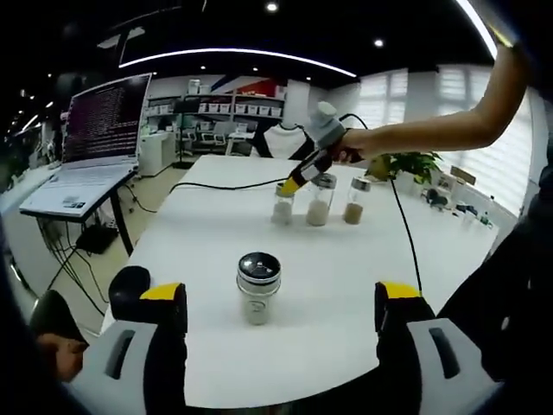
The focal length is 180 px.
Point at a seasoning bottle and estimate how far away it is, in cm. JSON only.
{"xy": [358, 196], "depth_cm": 44.9}
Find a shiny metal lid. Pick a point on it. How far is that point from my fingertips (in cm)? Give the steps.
Where the fingertips would meet: pixel (278, 276), depth ≈ 12.4 cm
Shiny metal lid: pixel (257, 267), depth ≈ 17.1 cm
Ahead = object depth − fingertip depth = 17.1 − 12.4 = 4.7 cm
Right of the fingertips ≈ -2.2 cm
Down from the fingertips ≈ 1.0 cm
Total distance = √(ahead² + right² + down²) = √(4.7² + (-2.2)² + 1.0²) = 5.3 cm
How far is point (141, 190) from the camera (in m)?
2.113
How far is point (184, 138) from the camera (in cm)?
381.3
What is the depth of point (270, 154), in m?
1.298
